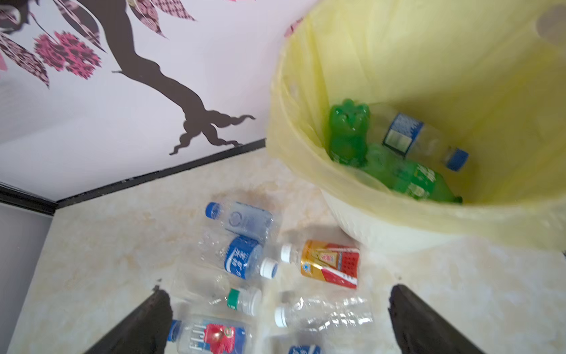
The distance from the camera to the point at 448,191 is 31.9 centimeters.
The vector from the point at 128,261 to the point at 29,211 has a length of 41.2 centimeters.
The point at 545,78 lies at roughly 22.1 centimeters from the camera.
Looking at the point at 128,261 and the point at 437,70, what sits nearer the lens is the point at 437,70.
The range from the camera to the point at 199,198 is 54.9 centimeters.
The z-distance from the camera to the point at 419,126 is 34.5 centimeters.
